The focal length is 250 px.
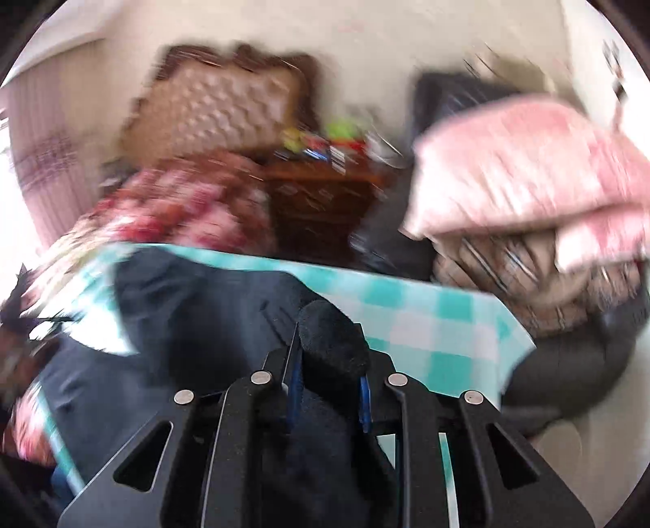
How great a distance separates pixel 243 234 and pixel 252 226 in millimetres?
70

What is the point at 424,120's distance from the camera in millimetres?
800

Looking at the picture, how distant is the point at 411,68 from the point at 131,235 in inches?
57.12

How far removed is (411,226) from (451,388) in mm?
319

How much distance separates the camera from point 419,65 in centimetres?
81.7

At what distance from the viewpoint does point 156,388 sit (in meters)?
0.250

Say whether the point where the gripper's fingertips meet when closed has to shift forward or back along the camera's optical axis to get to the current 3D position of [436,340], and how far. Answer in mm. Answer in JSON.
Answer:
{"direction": "forward", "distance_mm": 173}

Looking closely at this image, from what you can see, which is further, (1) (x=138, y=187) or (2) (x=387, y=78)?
(1) (x=138, y=187)

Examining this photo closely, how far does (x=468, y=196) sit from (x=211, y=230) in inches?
34.81

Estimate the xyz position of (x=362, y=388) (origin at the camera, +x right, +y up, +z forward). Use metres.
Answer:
(0.012, -0.041, 0.079)

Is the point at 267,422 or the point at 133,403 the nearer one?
the point at 267,422

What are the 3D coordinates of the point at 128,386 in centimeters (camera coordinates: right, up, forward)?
(-29.7, -17.6, 25.8)

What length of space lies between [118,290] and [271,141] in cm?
116.4

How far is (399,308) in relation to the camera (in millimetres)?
355

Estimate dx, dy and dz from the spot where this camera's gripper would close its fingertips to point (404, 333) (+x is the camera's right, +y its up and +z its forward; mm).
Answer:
(104, -49, 191)

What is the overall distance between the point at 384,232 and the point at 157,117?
2125 millimetres

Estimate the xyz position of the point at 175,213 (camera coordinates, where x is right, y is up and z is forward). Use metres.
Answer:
(-0.641, 0.240, 0.911)

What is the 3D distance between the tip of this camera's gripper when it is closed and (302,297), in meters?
0.211

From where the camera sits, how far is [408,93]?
0.936 meters

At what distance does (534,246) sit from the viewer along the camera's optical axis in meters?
0.399

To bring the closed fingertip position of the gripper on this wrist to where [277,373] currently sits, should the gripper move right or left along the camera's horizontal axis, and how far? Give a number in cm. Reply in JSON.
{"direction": "left", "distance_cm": 1.9}

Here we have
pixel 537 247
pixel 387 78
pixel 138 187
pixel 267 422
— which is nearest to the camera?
pixel 267 422

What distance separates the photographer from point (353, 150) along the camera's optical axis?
97.3cm

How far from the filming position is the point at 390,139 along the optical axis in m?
0.978

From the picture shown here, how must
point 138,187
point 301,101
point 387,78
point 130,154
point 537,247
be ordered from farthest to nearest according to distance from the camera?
point 130,154
point 138,187
point 301,101
point 387,78
point 537,247

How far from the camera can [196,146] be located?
151.3cm

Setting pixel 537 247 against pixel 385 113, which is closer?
pixel 537 247
